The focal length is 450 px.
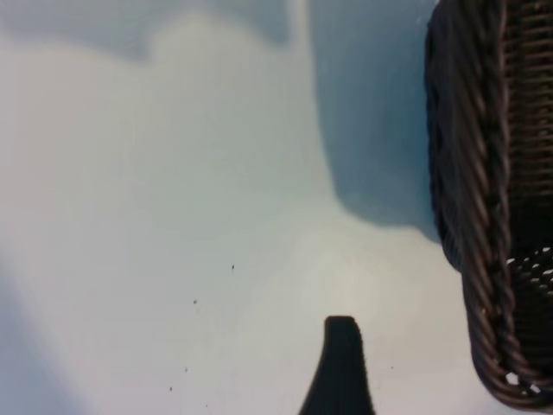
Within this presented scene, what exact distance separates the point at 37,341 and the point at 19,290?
0.023 meters

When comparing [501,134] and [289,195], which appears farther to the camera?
[289,195]

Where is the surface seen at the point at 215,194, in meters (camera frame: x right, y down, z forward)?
(-0.028, -0.001, 0.186)

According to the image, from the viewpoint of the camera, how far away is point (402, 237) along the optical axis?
205 mm

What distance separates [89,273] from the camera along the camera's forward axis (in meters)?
0.184

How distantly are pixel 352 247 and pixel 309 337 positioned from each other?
0.153ft

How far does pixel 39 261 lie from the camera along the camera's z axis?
180 millimetres

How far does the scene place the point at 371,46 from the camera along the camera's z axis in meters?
0.184

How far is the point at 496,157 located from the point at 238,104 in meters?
0.097

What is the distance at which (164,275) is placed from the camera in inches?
7.46

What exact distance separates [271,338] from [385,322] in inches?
2.16

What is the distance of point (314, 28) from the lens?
0.588 ft

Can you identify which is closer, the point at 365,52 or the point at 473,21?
the point at 473,21

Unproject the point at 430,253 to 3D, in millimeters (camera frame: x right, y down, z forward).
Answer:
(69, 27, 209)

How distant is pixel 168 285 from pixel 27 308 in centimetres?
5.6

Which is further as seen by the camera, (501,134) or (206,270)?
(206,270)

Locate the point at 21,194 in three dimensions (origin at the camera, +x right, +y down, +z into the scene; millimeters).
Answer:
(-100, 0, 173)

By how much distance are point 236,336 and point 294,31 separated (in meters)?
0.133

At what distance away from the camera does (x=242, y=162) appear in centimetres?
18.5

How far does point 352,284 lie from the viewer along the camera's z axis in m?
0.205

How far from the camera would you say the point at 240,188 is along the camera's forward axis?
18.7cm
